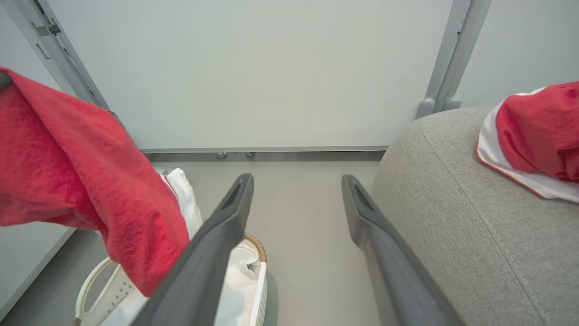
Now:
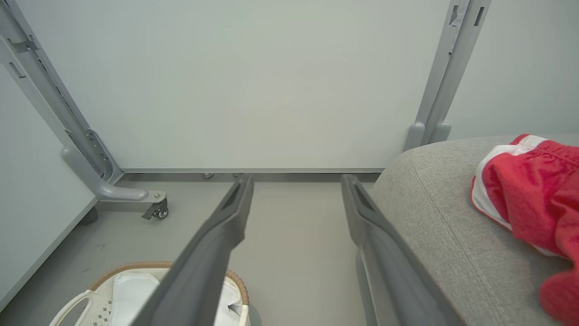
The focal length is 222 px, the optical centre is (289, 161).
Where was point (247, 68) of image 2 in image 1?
[260, 46]
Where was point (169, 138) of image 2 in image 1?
[185, 118]
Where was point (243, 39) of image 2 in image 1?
[256, 17]
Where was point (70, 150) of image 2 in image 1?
hidden
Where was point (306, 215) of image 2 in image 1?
[317, 191]
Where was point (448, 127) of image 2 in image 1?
[458, 103]
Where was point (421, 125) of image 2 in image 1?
[431, 100]
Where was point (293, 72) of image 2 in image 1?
[305, 49]
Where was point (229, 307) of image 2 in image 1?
[248, 266]
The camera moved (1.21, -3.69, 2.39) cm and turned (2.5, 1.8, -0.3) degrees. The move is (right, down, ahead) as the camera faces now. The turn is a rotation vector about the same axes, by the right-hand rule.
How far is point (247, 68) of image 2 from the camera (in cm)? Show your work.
In image 1: (260, 46)
Lens distortion: small
Without the rotation = (260, 46) rotated by (-2.5, -1.8, 0.3) degrees = (254, 57)
Shift in y = 57 − 68 = -11 px
Pixels from centre = 57 − 161 = -104 px
Depth = (focal length × move down − pixels from centre × move ahead) / shift = (222 × (-3.69) − (-104) × 2.39) / (-11) = (-819.18 − (-248.56)) / (-11) = -570.62 / (-11) = 51.9 cm
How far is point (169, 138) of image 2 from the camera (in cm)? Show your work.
In image 1: (185, 118)
Lens distortion: small
Without the rotation = (185, 118) rotated by (-2.5, -1.8, 0.3) degrees = (177, 127)
Shift in y = 127 − 138 = -11 px
Pixels from centre = 127 − 161 = -34 px
Depth = (focal length × move down − pixels from centre × move ahead) / shift = (222 × (-3.69) − (-34) × 2.39) / (-11) = (-819.18 − (-81.26)) / (-11) = -737.92 / (-11) = 67.1 cm
